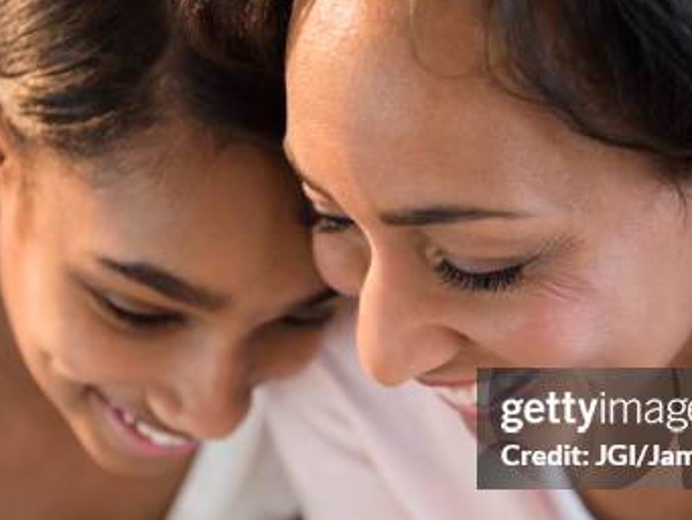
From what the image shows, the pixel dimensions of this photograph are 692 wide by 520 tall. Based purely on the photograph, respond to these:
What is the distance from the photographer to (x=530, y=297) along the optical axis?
2.21 feet

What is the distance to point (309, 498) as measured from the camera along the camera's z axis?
100cm

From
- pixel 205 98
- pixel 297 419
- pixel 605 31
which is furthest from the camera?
pixel 297 419

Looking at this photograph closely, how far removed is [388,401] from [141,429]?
16 cm

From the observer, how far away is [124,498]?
1017 mm

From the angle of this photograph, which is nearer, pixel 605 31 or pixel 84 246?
pixel 605 31

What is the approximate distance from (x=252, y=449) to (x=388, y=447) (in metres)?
0.13

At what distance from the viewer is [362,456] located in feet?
3.16

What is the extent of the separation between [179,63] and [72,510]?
407 mm

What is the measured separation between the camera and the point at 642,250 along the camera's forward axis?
661 mm

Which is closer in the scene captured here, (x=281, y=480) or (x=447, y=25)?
(x=447, y=25)

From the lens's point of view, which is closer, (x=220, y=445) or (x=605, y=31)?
(x=605, y=31)

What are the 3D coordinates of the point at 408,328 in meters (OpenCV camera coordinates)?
(0.03, 0.03, 0.69)

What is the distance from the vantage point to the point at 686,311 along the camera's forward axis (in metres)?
0.71

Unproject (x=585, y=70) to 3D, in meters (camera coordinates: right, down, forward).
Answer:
(0.10, -0.08, 0.60)

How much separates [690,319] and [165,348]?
30 cm

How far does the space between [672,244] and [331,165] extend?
169 mm

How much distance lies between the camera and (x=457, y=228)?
2.10ft

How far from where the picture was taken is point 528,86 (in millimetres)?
599

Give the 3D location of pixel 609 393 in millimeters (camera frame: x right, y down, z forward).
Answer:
(141, 71, 748)

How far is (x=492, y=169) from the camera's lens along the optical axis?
2.02 feet

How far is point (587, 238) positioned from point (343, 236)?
0.45 feet

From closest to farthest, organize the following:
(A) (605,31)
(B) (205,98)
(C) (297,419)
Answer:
(A) (605,31) < (B) (205,98) < (C) (297,419)
